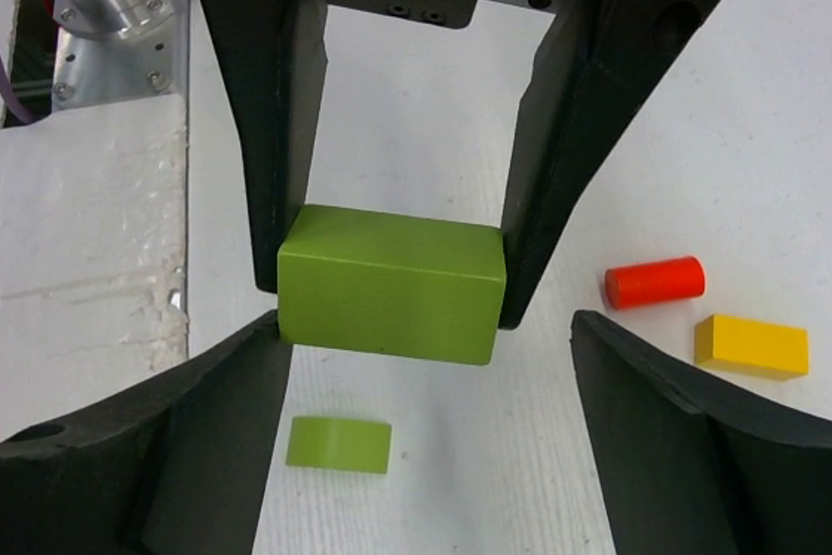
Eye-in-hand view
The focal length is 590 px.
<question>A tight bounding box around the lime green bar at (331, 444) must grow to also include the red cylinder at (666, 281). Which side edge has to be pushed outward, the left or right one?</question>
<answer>right</answer>
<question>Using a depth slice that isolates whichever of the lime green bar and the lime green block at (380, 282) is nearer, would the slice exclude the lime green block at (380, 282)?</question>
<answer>no</answer>
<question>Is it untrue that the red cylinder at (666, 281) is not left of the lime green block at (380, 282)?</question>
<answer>no</answer>
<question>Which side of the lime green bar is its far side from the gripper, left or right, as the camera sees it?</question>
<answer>left</answer>
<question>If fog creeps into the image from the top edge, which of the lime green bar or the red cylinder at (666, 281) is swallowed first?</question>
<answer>the red cylinder</answer>
